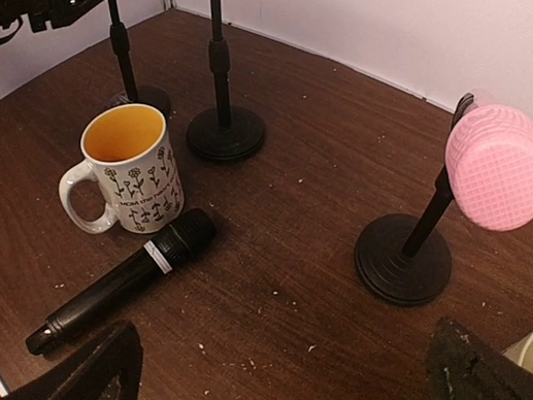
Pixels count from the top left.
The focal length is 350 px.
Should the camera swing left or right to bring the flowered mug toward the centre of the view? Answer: left
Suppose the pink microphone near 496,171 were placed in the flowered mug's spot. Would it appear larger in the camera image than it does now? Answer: no
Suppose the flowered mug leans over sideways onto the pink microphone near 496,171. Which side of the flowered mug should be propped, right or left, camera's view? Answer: right
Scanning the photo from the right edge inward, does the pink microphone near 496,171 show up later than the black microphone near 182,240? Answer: no
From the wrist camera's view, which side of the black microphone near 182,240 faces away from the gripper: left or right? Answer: left
